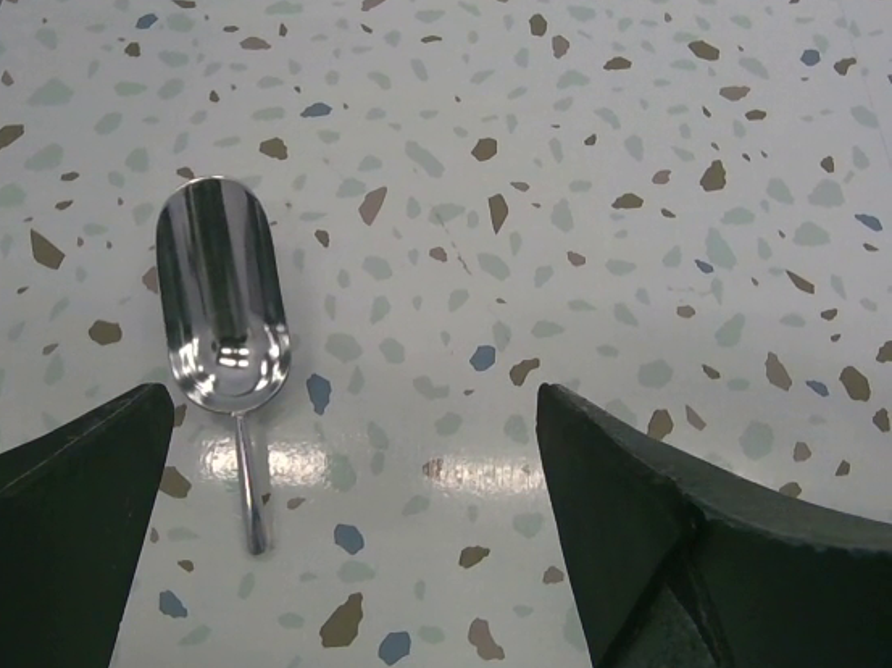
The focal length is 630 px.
Project the fingertip-to-metal spoon vector onto the approach axis: how long is it? I need it in centimeters. Just the number.
10.3
how much to nudge the hand left or right for the metal spoon
I need it in centimeters.
left 6.6
